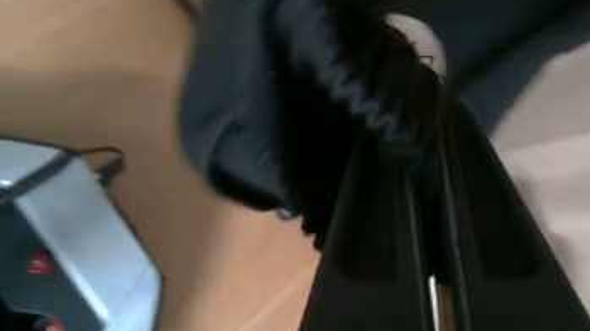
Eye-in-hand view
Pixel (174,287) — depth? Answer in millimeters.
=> 1131 millimeters from the camera.
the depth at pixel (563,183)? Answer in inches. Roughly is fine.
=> It's roughly 41 inches from the lens.
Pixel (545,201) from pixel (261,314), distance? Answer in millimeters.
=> They're about 637 millimeters apart.
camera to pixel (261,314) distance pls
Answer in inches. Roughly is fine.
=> Its depth is about 46 inches.
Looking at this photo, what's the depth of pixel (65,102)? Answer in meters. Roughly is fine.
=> Roughly 1.14 meters.
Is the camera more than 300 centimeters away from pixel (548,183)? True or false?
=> False
